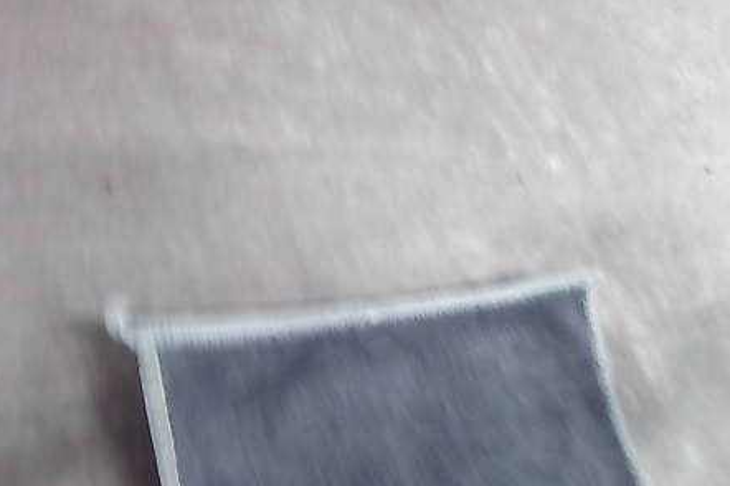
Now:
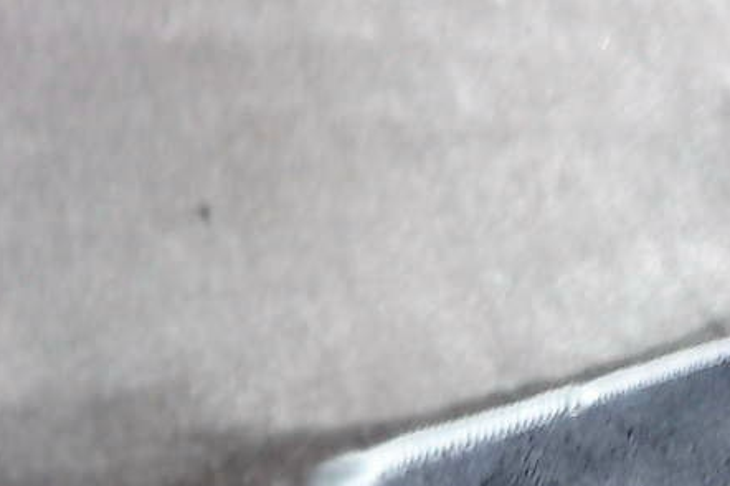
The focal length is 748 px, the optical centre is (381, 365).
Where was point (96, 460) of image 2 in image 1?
[41, 315]
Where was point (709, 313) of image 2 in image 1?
[467, 276]
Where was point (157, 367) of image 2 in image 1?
[77, 270]
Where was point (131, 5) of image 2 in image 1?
[62, 66]
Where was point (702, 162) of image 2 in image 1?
[471, 181]
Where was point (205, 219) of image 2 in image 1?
[108, 191]
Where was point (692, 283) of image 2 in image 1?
[456, 257]
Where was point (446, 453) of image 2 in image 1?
[264, 338]
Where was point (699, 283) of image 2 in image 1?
[461, 257]
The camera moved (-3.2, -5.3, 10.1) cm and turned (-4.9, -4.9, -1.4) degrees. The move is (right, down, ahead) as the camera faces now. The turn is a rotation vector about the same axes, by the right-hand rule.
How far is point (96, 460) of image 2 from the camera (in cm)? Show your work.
Match in image 1: (41, 315)
Lens distortion: small
With the camera's turn undone = (41, 315) rotated by (4.9, 4.9, 1.4) degrees = (115, 246)
Disparity in y = 246 - 460 = -214 px
Pixels from centre = 246 - 365 = -119 px
Depth = (focal length * move down - pixels from centre * move ahead) / disparity = (748 * (-5.3) - (-119) * 10.1) / (-214) = (-3964.4 - (-1201.9)) / (-214) = -2762.5 / (-214) = 12.9 cm
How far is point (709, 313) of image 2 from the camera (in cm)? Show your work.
Match in image 1: (467, 276)
Lens distortion: small
With the camera's turn undone = (467, 276) rotated by (4.9, 4.9, 1.4) degrees = (537, 212)
Disparity in x = 537 - 709 = -172 px
Pixels from centre = 537 - 381 = 156 px
Depth = (focal length * move right - pixels from centre * move ahead) / disparity = (748 * (-3.2) - 156 * 10.1) / (-172) = (-2393.6 - 1575.6) / (-172) = -3969.2 / (-172) = 23.1 cm
